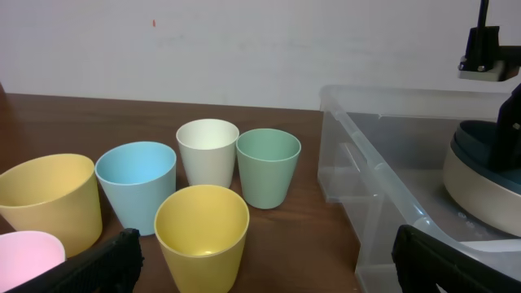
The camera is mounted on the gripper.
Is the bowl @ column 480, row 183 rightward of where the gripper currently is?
yes
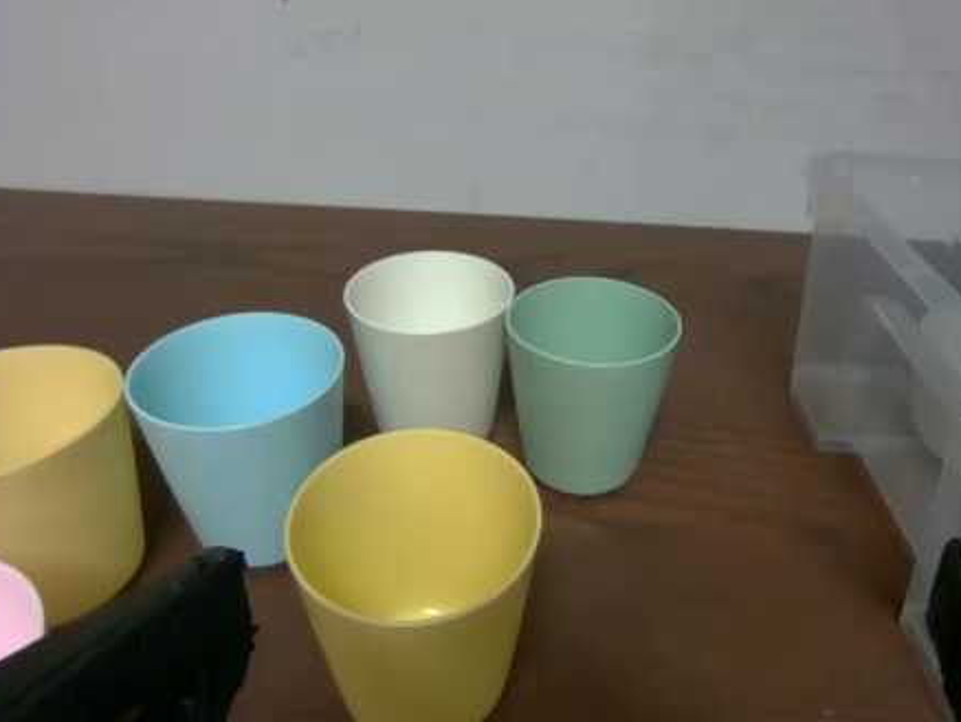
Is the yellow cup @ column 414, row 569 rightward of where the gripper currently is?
no
